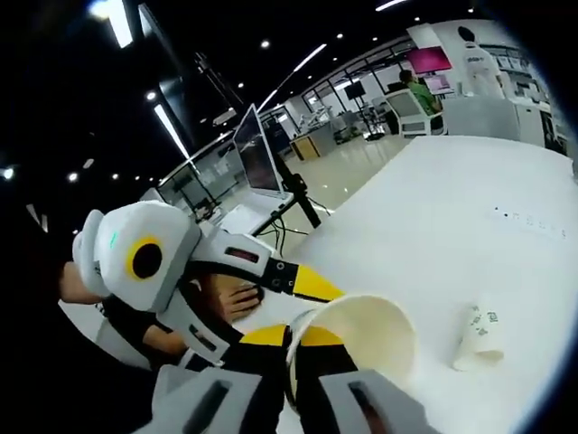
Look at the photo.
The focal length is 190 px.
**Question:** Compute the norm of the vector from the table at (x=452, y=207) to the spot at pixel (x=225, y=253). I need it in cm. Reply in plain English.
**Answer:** The actual distance between the table at (x=452, y=207) and the spot at pixel (x=225, y=253) is close to 48 cm.

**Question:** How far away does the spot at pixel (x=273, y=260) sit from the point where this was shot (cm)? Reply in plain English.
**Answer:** The estimated depth of the spot at pixel (x=273, y=260) from the camera is 14 cm.

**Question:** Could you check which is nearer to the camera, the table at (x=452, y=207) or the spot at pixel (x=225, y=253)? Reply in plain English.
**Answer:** Comparing the table at (x=452, y=207) and the spot at pixel (x=225, y=253), the smaller distance from the camera belongs to the spot at pixel (x=225, y=253).

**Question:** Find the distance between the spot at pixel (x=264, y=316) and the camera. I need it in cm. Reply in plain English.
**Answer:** The spot at pixel (x=264, y=316) lies at roughly 40 cm from the camera.

